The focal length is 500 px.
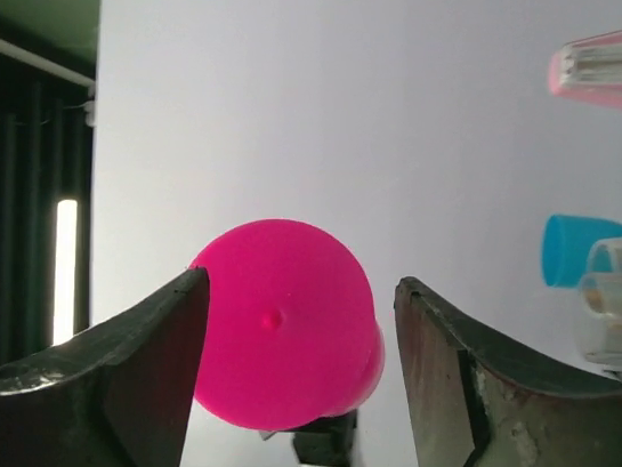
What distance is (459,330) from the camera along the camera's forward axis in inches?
3.85

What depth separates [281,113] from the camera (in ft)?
2.842

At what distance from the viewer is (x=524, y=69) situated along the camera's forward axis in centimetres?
79.0

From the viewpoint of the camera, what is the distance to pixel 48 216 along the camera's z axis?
2103 millimetres

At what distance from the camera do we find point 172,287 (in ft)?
0.421

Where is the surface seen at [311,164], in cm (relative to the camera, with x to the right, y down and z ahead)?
(0.0, -12.0, 86.1)

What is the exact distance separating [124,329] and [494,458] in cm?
7.0

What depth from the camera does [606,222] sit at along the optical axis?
0.515m

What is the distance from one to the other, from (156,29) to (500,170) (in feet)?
2.174

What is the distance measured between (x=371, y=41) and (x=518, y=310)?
1.674ft

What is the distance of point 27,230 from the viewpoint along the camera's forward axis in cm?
200.2

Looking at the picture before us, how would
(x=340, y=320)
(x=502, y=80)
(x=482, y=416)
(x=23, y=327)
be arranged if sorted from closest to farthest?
1. (x=482, y=416)
2. (x=340, y=320)
3. (x=502, y=80)
4. (x=23, y=327)

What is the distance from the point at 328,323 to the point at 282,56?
769 millimetres

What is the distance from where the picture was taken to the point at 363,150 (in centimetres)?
84.3

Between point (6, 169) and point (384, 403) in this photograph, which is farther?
point (6, 169)

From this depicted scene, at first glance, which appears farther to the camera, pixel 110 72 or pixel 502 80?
pixel 110 72

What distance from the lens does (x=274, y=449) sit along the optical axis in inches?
35.66

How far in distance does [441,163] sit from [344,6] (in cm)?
31.7

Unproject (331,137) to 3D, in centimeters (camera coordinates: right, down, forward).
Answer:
(3.5, -16.6, 85.2)

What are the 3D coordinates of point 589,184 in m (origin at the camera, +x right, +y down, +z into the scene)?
(0.443, -0.078, 0.781)

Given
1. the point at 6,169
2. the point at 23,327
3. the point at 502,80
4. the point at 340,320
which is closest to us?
the point at 340,320

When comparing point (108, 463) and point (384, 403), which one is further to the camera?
point (384, 403)

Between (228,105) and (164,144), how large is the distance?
14.1cm
